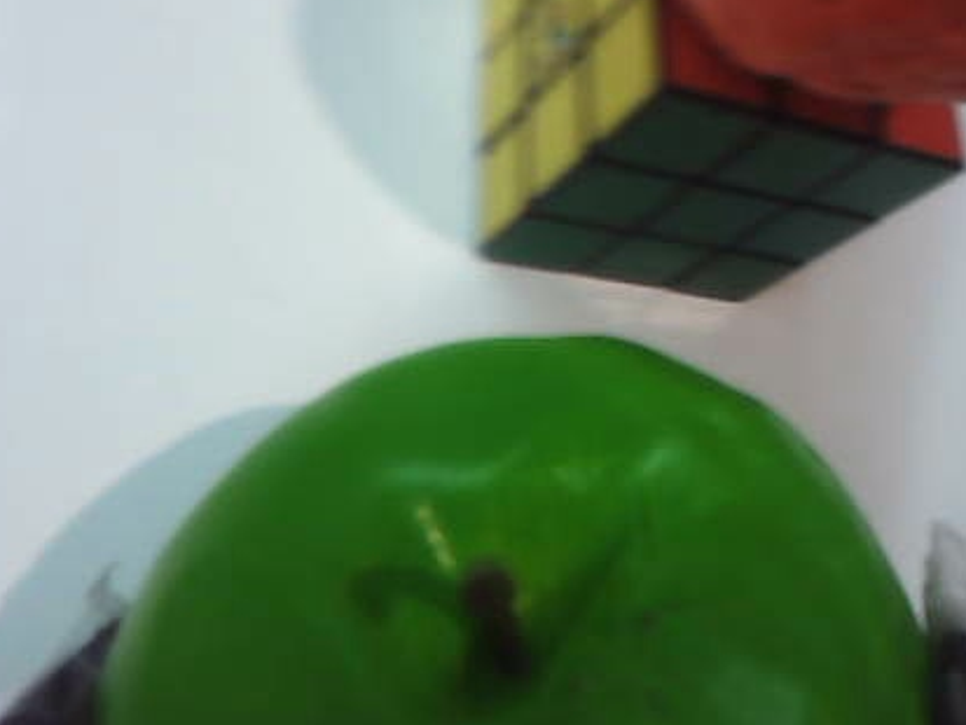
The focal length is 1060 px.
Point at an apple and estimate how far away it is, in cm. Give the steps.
Location: (550, 569)
Opposite edges: (155, 570), (892, 570)
Size in pixels = 892 - 155 = 737 px
True size ≈ 6.7 cm
Distance = focal length × true size / size in pixels = 1060 × 6.7 / 737 = 9.6 cm
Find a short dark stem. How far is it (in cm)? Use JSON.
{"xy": [490, 592], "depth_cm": 8.7}
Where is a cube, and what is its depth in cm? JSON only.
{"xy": [649, 162], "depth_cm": 15.1}
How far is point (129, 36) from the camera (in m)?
0.16
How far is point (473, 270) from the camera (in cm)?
17.5
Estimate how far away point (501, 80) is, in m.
0.18
